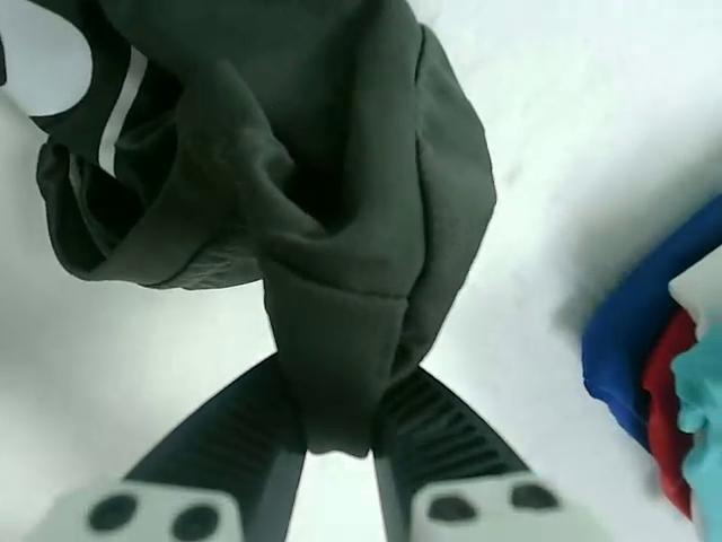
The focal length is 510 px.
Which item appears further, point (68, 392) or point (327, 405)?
point (68, 392)

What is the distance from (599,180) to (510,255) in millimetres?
44

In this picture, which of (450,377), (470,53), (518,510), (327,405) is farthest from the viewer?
(450,377)

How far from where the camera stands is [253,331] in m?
0.20

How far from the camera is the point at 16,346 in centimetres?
19.8

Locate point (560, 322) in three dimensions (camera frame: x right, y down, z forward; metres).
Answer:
(0.077, 0.021, 0.211)

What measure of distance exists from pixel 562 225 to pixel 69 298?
0.19 meters

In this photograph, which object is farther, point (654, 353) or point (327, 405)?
point (654, 353)

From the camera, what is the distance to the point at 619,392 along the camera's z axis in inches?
7.40

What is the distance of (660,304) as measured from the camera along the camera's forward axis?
18.9 centimetres

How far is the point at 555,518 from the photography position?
0.07 metres

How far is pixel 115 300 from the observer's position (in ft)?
0.65

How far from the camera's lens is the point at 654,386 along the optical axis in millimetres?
181

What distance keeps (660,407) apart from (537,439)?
59mm

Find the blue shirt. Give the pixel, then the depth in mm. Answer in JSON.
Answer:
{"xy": [632, 339], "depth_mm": 190}

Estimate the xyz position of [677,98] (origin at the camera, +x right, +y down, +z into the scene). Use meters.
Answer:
(0.114, -0.064, 0.190)

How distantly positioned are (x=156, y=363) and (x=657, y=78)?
0.22 metres

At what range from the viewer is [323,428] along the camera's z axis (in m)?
0.11

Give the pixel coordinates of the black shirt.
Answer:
[327,169]
